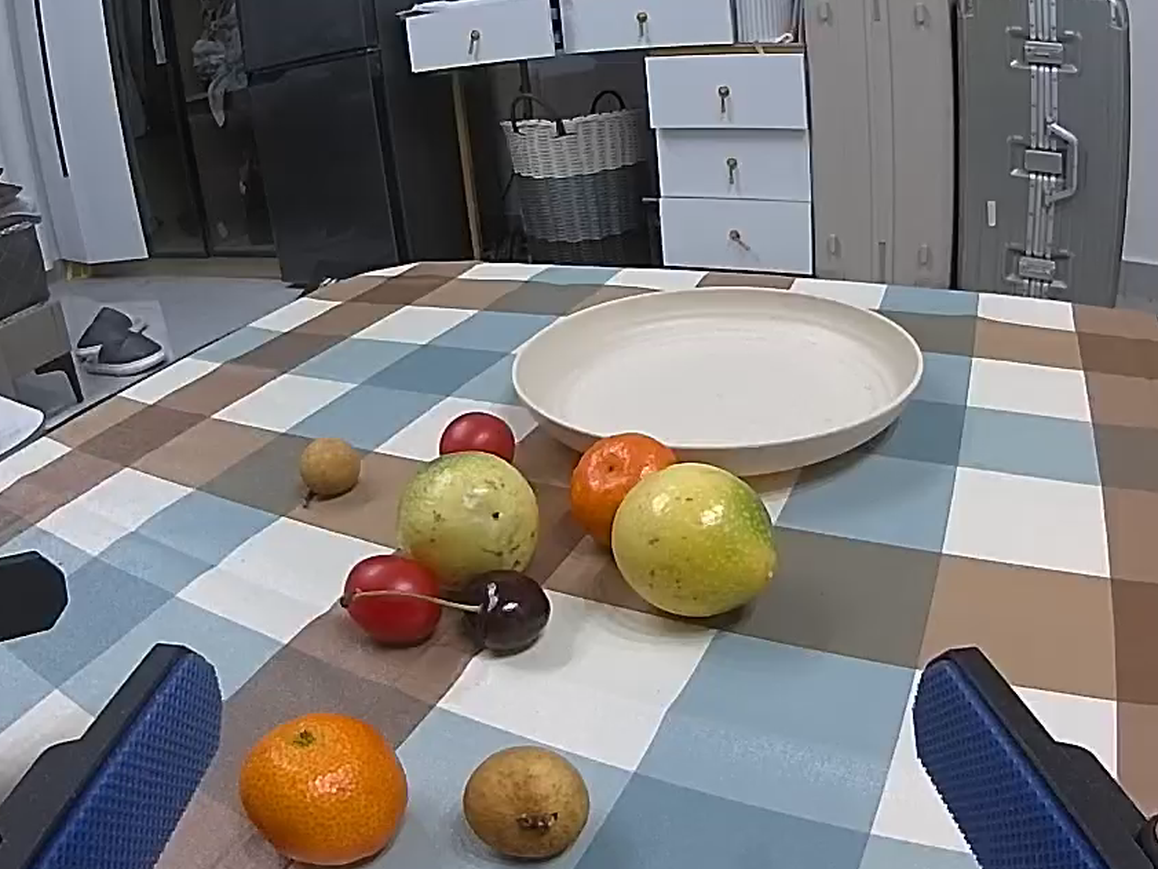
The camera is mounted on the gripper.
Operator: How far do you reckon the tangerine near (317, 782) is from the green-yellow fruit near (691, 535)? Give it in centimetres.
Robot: They're about 12.6 centimetres apart.
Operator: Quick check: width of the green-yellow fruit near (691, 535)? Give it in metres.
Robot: Looks like 0.048 metres.
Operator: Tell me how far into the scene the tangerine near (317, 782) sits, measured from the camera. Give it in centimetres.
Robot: 17.8 centimetres.
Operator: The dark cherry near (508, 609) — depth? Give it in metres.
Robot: About 0.253 metres.
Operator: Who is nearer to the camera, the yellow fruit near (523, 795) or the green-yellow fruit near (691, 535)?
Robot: The yellow fruit is nearer.
